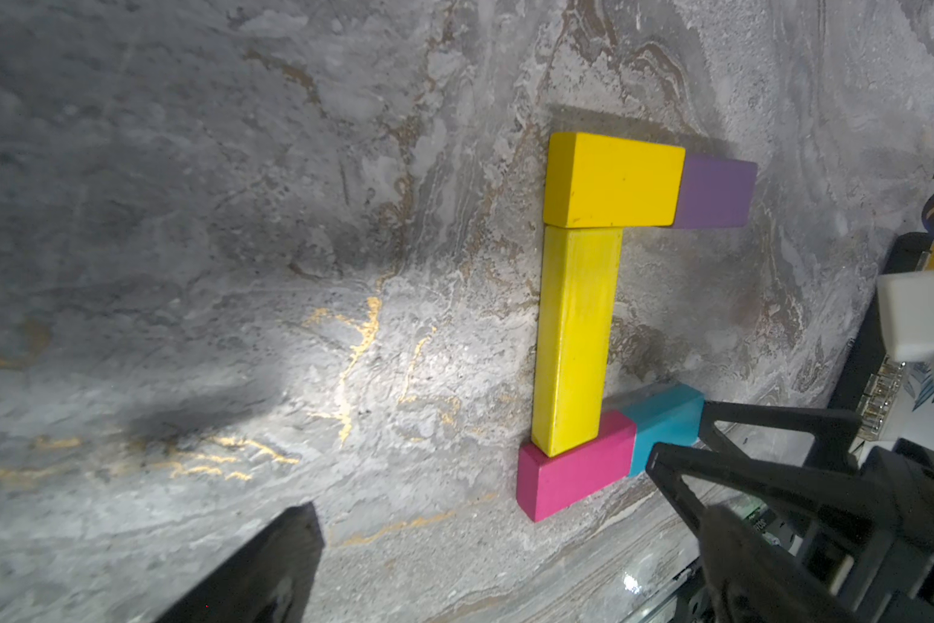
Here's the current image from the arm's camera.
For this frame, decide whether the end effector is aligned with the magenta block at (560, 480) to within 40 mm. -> no
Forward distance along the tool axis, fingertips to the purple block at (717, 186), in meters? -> Still 0.12 m.
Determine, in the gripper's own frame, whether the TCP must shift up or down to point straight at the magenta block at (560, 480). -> Go down.
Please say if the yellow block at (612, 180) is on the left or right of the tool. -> It's right for the yellow block at (612, 180).
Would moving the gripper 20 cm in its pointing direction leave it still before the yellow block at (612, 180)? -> no
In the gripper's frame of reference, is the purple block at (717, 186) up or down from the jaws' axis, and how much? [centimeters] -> It's 5 cm up.
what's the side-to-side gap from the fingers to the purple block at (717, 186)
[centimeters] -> 9 cm to the right, roughly.
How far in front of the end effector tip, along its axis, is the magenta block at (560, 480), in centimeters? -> Roughly 6 cm.
